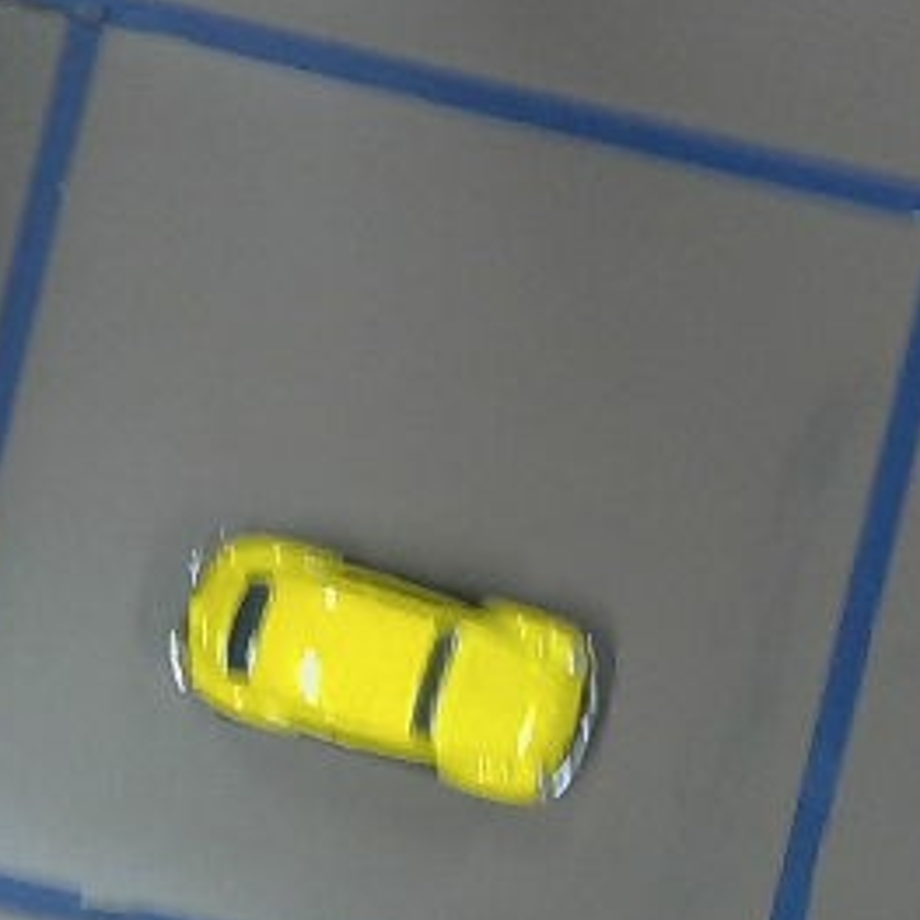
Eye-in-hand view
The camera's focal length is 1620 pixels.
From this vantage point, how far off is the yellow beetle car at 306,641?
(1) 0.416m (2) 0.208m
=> (1) 0.416m
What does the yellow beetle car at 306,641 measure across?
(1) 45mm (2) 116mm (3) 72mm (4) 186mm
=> (1) 45mm
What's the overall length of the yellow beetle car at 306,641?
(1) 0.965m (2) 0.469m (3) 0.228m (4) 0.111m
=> (4) 0.111m
